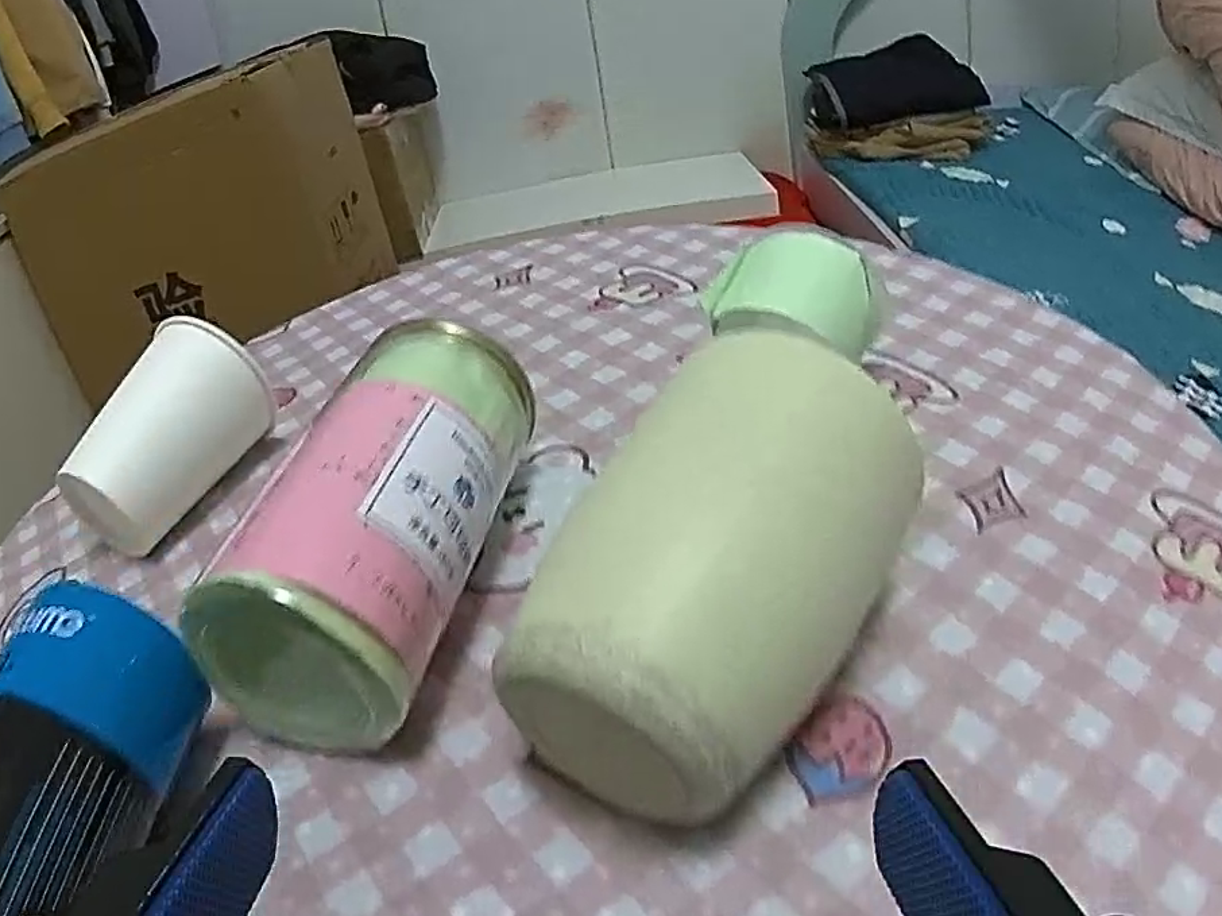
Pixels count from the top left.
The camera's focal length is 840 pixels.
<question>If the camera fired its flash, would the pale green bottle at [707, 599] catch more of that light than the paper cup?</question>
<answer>yes</answer>
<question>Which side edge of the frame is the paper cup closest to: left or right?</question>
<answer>left</answer>
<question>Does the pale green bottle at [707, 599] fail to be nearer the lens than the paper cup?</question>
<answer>no</answer>
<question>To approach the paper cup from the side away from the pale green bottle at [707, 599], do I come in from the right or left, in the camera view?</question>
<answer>left</answer>
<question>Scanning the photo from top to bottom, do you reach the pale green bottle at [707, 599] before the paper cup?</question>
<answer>no</answer>
